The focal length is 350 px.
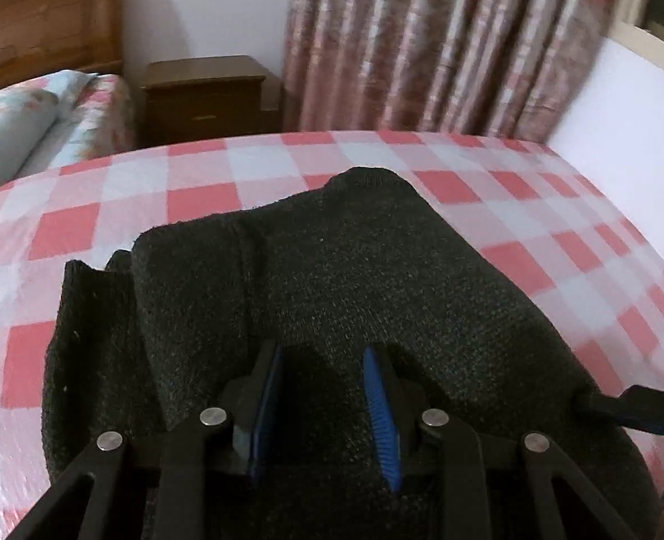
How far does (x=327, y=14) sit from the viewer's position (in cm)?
93.0

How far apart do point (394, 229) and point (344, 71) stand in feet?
3.196

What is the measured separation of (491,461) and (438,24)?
2.549 ft

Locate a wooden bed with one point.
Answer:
[25, 13]

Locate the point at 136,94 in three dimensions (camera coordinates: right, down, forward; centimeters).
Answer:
(-80.2, -72.0, 112.2)

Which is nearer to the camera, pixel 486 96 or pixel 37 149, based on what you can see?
pixel 486 96

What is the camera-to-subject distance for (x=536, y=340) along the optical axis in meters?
0.117

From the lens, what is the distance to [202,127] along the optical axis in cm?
116.7

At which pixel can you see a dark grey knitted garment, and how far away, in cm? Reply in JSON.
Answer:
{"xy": [340, 277], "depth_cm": 14.8}

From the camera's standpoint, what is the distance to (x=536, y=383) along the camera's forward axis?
0.347 ft

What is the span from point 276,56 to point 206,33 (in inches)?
13.79

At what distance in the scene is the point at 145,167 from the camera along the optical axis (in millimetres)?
261

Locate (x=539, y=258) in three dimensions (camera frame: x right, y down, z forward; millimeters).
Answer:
(183, -9, 266)

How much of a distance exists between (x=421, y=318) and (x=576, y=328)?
0.177m

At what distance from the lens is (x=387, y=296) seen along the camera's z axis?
14.0 centimetres

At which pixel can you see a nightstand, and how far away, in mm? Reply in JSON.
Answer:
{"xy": [211, 97], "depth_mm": 1097}

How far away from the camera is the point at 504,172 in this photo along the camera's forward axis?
372 mm

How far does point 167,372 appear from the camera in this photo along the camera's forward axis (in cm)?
10.7

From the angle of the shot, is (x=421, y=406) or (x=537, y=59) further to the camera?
(x=537, y=59)

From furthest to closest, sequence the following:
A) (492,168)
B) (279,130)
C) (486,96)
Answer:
(279,130) → (486,96) → (492,168)
